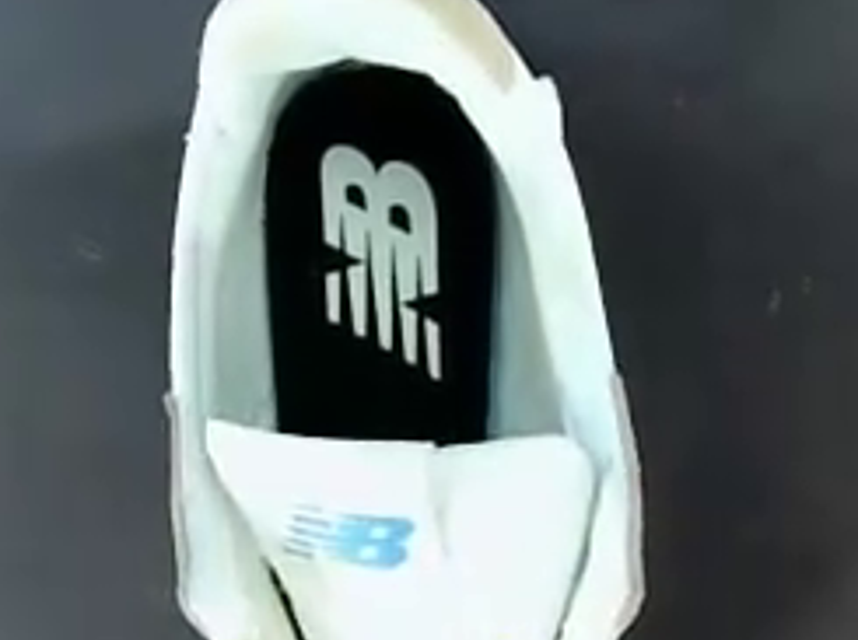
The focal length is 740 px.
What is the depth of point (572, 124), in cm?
21.1
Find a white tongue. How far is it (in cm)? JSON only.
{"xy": [429, 561], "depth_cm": 13.5}
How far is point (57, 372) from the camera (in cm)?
24.8
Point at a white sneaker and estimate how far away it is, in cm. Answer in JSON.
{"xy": [397, 403], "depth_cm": 18.7}
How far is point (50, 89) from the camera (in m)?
0.235
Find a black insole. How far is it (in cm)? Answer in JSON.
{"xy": [383, 176], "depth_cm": 17.8}
